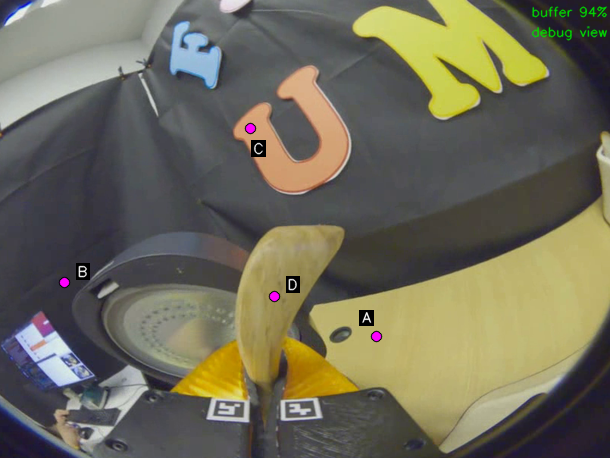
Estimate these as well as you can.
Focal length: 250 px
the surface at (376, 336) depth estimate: 18.3 inches.
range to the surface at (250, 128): 25.7 inches.
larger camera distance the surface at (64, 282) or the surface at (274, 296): The surface at (64, 282).
